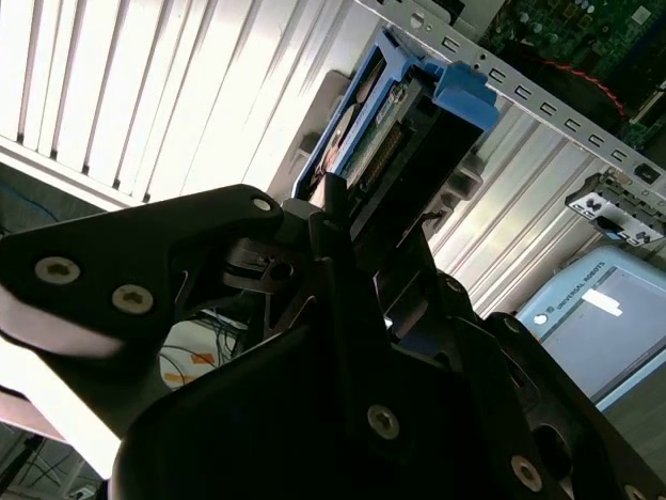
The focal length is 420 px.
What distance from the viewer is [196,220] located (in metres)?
0.093

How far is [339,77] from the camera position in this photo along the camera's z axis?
0.441 metres

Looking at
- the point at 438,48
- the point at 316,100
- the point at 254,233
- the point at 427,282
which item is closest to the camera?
the point at 254,233

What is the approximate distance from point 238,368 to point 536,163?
19.35 inches

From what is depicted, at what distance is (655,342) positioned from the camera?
0.575 metres

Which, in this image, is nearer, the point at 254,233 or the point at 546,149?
the point at 254,233

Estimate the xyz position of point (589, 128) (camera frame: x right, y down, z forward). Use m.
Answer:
(0.179, -0.084, 0.291)

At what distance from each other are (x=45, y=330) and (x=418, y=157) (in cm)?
10.3

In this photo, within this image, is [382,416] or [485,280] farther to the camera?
[485,280]

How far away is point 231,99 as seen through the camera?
464 millimetres

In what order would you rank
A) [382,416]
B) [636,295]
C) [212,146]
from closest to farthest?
[382,416] < [212,146] < [636,295]

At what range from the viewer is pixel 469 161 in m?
0.468

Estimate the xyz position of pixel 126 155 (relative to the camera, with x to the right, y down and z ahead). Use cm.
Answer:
(-25.0, -11.4, 50.7)

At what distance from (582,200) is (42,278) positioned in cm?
40.0

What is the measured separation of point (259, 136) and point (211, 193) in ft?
1.317

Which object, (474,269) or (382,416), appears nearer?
(382,416)

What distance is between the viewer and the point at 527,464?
0.233 ft

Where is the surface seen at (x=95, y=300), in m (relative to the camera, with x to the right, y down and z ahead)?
(-0.038, 0.008, 0.067)

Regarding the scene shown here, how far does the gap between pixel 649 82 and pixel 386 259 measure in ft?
1.209

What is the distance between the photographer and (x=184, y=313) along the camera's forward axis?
9.5 cm

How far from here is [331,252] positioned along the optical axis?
10.3 centimetres

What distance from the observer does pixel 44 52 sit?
45.0 centimetres

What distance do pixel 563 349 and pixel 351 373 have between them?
615 mm
